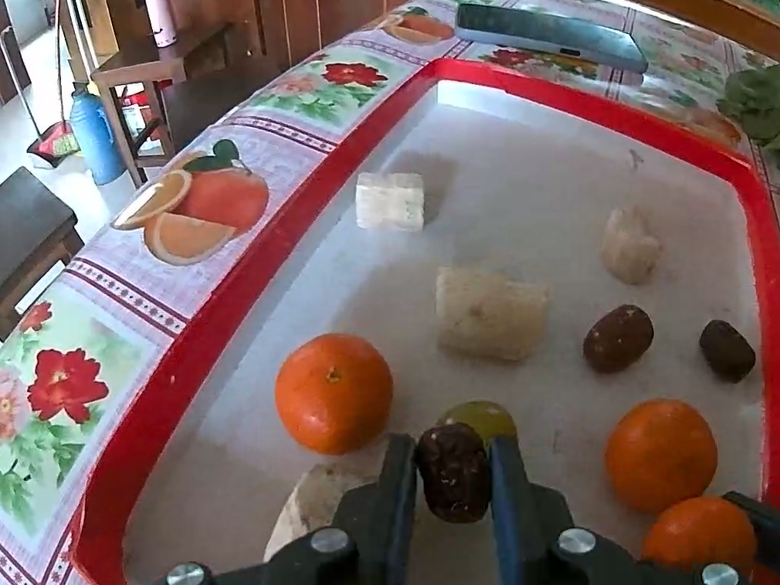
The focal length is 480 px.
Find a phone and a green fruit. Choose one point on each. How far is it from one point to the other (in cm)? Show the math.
Phone: pixel (501, 26), depth: about 33.0 cm
Green fruit: pixel (493, 420), depth: about 13.4 cm
Difference across the image: about 27.3 cm
Depth difference = 33.0 - 13.4 = 19.6 cm
Distance = sqrt(difference across the image^2 + depth difference^2) = sqrt(27.3^2 + 19.6^2) = 33.6 cm
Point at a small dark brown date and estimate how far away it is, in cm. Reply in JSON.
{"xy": [621, 336], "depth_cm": 16.0}
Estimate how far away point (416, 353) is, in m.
0.167
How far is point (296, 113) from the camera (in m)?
0.240
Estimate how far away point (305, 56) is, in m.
1.207
